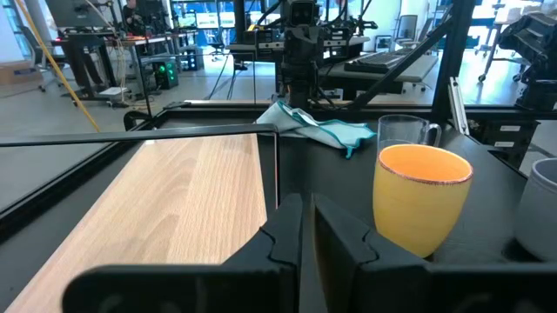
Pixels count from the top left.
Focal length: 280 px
Query: Forward distance along the approach axis, fingertips to the orange cup (centimetres)?
Result: About 12.5 cm
Query: Forward distance along the approach axis, fingertips to the board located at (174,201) (centimetres)?
Result: About 20.2 cm
Query: Lateral offset, tool tip to the board (centimetres)?
Result: Left by 13.8 cm
Query: sideways offset the orange cup vs gripper
[centimetres]
Result: Right by 11.5 cm
